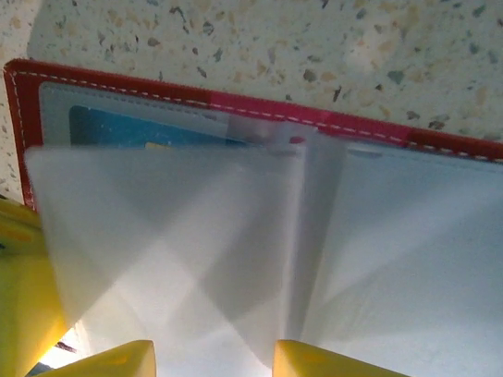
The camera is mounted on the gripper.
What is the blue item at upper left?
Card
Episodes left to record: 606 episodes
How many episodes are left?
There are 606 episodes left to record.
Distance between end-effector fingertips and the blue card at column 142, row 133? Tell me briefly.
60 mm in a straight line.
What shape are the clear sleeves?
Rectangular with rounded corners
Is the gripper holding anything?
No, nothing can be seen held between the gripper's fingers.
